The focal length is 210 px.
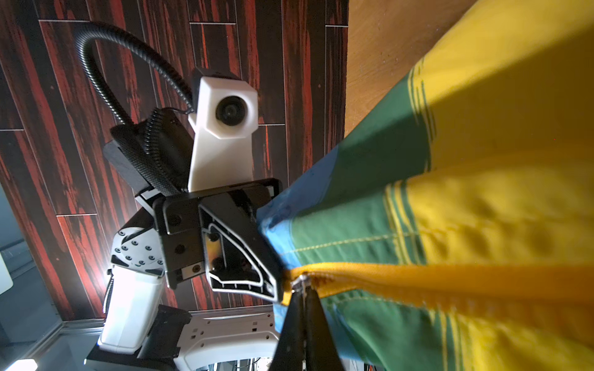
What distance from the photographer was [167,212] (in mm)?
134

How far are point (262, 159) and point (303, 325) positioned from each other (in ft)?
1.856

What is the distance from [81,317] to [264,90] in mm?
934

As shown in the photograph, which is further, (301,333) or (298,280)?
(298,280)

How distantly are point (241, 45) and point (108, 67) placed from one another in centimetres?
33.5

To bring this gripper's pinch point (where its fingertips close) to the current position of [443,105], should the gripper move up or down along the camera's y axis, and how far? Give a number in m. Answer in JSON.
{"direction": "up", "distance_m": 0.080}

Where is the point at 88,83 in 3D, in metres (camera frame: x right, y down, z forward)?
(-0.537, -0.237, 0.521)

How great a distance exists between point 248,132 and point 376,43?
0.304 meters

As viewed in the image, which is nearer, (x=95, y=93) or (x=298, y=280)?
(x=298, y=280)

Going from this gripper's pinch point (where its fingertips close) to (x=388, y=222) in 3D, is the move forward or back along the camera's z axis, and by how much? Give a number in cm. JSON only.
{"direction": "back", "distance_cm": 2.7}

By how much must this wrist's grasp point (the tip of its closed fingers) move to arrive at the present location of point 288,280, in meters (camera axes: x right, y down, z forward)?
(-0.006, -0.004, 0.011)

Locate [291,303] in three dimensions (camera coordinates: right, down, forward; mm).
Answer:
(-4, 45, 82)

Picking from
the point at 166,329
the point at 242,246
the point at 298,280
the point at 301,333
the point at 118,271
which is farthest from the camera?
the point at 166,329

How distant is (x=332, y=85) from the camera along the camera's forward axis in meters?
0.578

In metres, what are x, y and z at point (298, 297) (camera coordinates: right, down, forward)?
(-0.001, 0.044, 0.084)

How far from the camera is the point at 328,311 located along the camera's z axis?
0.090 meters

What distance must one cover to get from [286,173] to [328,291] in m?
0.550

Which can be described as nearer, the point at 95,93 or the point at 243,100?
the point at 243,100

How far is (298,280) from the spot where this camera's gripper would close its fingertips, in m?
0.008

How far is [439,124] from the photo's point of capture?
8.3cm

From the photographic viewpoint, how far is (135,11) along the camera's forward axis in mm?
492

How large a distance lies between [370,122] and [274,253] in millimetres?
84

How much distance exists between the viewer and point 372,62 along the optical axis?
0.354 meters

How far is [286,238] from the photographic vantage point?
0.328ft

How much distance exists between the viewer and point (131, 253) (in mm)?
230

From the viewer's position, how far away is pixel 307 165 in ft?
2.068

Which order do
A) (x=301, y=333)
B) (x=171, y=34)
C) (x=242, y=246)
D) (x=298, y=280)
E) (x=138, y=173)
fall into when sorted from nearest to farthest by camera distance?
(x=301, y=333)
(x=298, y=280)
(x=242, y=246)
(x=138, y=173)
(x=171, y=34)
